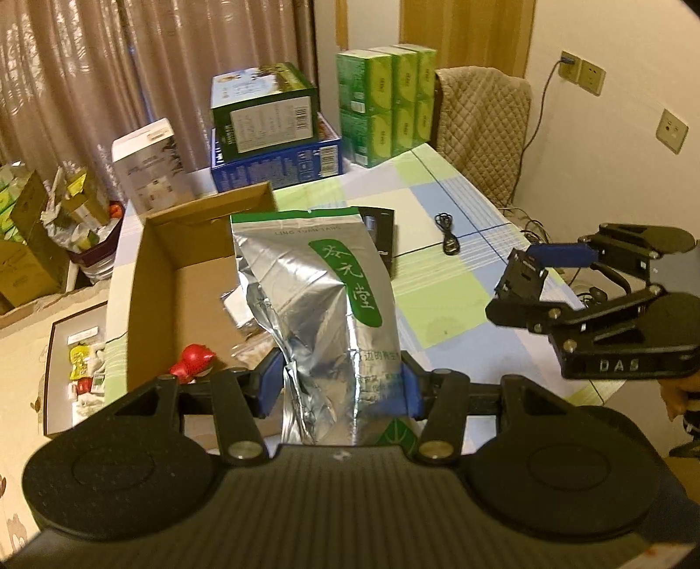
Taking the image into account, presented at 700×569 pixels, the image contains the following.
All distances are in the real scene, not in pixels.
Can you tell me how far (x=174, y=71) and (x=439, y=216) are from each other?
1392 millimetres

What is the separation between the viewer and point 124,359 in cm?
42.1

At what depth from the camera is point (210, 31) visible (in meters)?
1.085

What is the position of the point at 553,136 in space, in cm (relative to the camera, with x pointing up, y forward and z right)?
(46.8, 84.3, 70.6)

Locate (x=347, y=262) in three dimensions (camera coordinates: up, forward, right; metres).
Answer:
(0.007, 0.148, 0.003)

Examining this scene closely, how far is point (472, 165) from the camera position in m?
0.969

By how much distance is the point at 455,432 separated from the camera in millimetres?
65

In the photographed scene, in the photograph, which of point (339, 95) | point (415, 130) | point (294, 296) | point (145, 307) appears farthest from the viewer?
point (415, 130)

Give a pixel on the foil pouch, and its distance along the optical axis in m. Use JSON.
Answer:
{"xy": [320, 307], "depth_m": 0.136}

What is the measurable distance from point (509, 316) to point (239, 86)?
0.656 m

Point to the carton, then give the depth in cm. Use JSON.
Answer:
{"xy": [175, 271], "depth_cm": 53.3}

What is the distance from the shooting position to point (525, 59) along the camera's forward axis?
78.5cm

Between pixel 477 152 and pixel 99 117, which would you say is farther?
pixel 99 117

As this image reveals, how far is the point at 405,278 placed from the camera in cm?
51.8

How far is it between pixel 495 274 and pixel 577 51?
797 mm

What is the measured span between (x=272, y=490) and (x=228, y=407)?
0.034 metres

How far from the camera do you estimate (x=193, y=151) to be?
146.5cm

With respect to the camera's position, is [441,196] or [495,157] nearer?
[441,196]

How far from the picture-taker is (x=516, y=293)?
183mm
